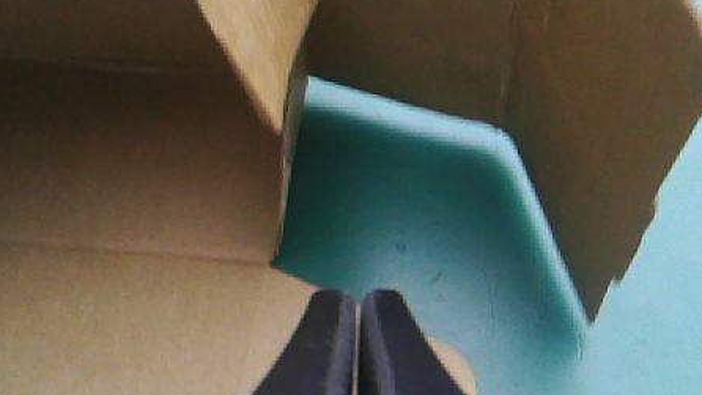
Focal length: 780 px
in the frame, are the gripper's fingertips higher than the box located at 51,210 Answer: No.
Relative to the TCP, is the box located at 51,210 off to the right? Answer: No.
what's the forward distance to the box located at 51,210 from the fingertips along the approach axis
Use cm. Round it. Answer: 24 centimetres.
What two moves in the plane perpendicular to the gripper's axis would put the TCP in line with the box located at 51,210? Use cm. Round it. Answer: Left by 15 centimetres; down by 9 centimetres.
